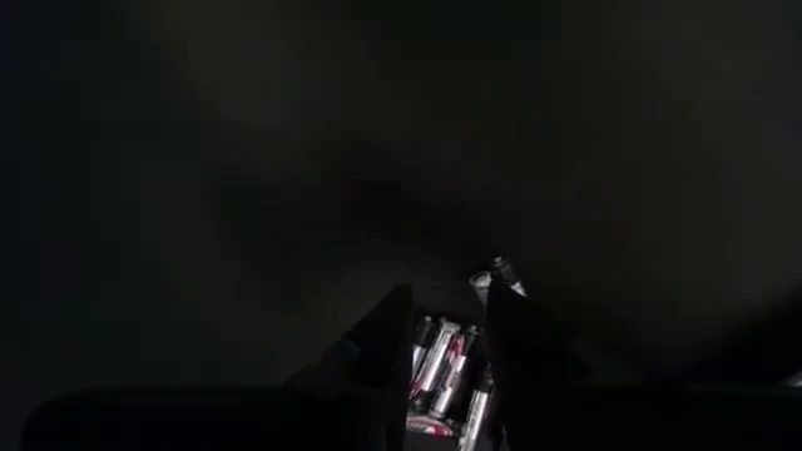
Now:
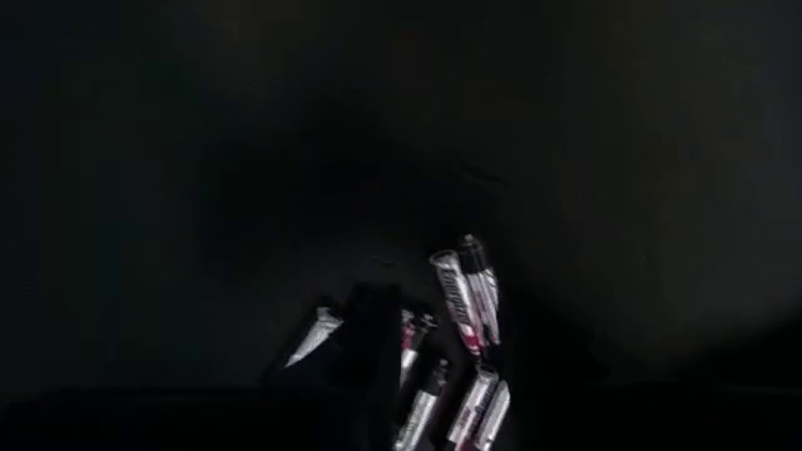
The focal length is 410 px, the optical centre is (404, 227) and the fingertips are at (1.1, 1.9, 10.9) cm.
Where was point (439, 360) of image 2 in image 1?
[487, 362]
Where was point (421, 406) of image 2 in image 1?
[477, 404]
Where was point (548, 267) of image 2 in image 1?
[568, 277]
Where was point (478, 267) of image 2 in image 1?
[508, 282]
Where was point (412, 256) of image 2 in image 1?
[453, 278]
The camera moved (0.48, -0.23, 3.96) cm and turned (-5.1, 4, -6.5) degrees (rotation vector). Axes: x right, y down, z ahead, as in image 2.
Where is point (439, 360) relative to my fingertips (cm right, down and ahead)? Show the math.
In image 1: (487, 362)
Lens distortion: small
Without the rotation = (487, 362) rotated by (5.1, -4, 6.5) degrees = (443, 328)
Disparity in y = 328 - 360 = -32 px
Pixels from centre = 328 - 227 = 101 px
Depth = (focal length * move down - pixels from centre * move ahead) / disparity = (410 * (-0.23) - 101 * 3.96) / (-32) = (-94.3 - 399.96) / (-32) = -494.26 / (-32) = 15.4 cm
Right of the camera = (x - centre x) * depth / focal length = (439 - 404) * 15.4 / 410 = 1.3 cm
Down from the camera = (y - centre y) * depth / focal length = (360 - 227) * 15.4 / 410 = 5.0 cm
From the fingertips = (right, down, depth) - fingertips = (1.3, 5.0, 15.4) - (1.1, 1.9, 10.9) = (0.2, 3.1, 4.5) cm
Between the fingers? no
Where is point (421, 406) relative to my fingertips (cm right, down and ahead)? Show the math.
In image 1: (477, 404)
Lens distortion: small
Without the rotation = (477, 404) rotated by (5.1, -4, 6.5) degrees = (428, 366)
Disparity in y = 366 - 406 = -40 px
Pixels from centre = 366 - 227 = 139 px
Depth = (focal length * move down - pixels from centre * move ahead) / disparity = (410 * (-0.23) - 139 * 3.96) / (-40) = (-94.3 - 550.44) / (-40) = -644.74 / (-40) = 16.1 cm
Right of the camera = (x - centre x) * depth / focal length = (421 - 404) * 16.1 / 410 = 0.7 cm
Down from the camera = (y - centre y) * depth / focal length = (406 - 227) * 16.1 / 410 = 7.0 cm
From the fingertips = (right, down, depth) - fingertips = (0.7, 7.0, 16.1) - (1.1, 1.9, 10.9) = (-0.4, 5.1, 5.2) cm
Between the fingers? no
